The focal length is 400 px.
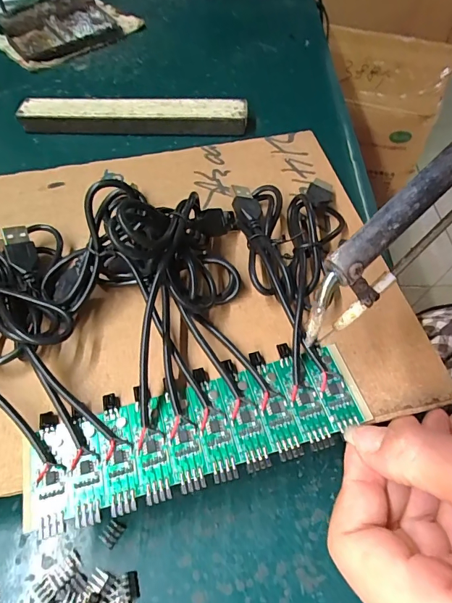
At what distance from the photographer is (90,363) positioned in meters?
0.190

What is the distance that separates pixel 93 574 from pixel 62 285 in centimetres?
12.7

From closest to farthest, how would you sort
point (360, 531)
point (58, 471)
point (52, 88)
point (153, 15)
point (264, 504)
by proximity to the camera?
1. point (360, 531)
2. point (58, 471)
3. point (264, 504)
4. point (52, 88)
5. point (153, 15)

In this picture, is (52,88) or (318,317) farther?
(52,88)

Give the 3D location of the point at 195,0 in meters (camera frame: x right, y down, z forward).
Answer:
(-0.039, -0.388, 0.520)

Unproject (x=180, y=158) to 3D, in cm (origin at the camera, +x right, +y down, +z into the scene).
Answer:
(-3.2, -10.0, 28.1)

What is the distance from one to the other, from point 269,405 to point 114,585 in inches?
3.85

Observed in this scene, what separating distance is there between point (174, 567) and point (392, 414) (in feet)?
0.370

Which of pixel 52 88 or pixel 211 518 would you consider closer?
pixel 211 518

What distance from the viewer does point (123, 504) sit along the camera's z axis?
6.00 inches

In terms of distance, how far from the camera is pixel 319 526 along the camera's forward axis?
6.96 inches

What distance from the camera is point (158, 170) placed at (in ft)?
0.905

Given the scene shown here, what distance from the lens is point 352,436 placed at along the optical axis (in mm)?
158

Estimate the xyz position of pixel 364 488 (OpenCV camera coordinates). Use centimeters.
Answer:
(5.1, 6.9, 14.9)

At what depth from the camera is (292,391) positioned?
175 millimetres

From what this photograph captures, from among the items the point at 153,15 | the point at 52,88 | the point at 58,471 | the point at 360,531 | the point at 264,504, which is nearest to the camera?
the point at 360,531

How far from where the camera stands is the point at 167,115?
34.4 centimetres

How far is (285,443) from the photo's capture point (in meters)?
0.163

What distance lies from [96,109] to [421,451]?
0.355m

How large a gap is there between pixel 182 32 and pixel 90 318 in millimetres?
432

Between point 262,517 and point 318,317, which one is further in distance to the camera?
point 262,517

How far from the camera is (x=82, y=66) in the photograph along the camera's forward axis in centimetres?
43.7
